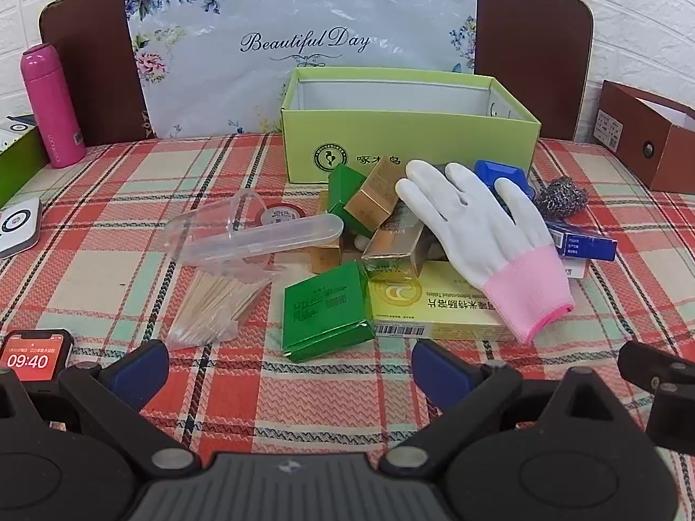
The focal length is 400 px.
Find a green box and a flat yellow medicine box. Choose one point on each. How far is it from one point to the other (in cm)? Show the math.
Green box: pixel (326, 309), depth ≈ 26.2 cm
Flat yellow medicine box: pixel (432, 306), depth ≈ 26.9 cm
Offset in the image plane ≈ 7.8 cm
Depth offset = 26.9 − 26.2 = 0.7 cm
Distance = √(offset in the image plane² + depth offset²) = √(7.8² + 0.7²) = 7.8 cm
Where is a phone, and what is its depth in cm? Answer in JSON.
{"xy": [29, 357], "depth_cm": 26.0}
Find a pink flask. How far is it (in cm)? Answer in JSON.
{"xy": [51, 104], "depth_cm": 48.5}
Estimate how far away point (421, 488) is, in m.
0.051
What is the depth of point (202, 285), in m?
0.324
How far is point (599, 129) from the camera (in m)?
0.500
